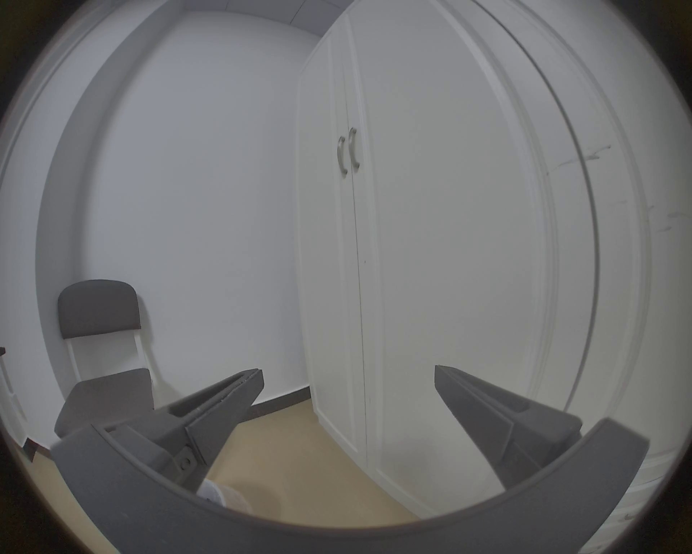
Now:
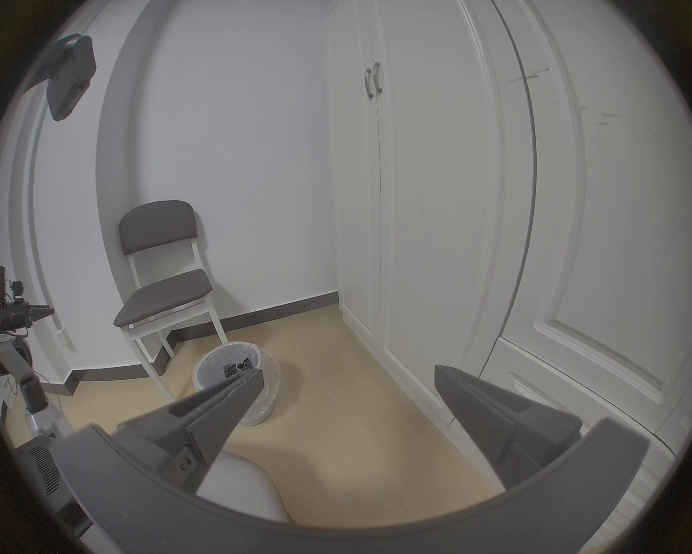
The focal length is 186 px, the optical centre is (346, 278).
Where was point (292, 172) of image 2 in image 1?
[252, 254]
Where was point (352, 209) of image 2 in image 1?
[323, 310]
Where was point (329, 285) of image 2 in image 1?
[299, 380]
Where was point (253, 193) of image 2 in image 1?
[206, 278]
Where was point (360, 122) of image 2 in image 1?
[331, 205]
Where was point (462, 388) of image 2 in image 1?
on the gripper
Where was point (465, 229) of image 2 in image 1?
[491, 373]
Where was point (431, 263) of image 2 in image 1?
[439, 402]
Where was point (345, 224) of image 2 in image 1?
[314, 325]
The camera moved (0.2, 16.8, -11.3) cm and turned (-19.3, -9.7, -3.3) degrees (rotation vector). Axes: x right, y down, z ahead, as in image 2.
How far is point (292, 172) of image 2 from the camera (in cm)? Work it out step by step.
Same point in image 1: (252, 254)
Lens distortion: too large to triangulate
Depth ≈ 91.6 cm
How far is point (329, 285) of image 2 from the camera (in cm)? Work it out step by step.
Same point in image 1: (299, 380)
Lens distortion: too large to triangulate
Depth ≈ 126.3 cm
